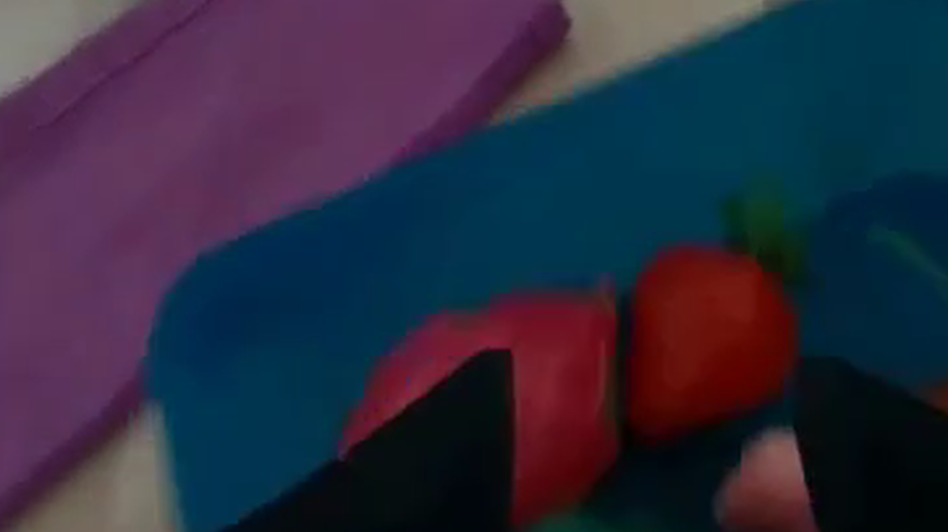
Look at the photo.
How wide does one of the strawberries measure? No need to be exact. 3cm
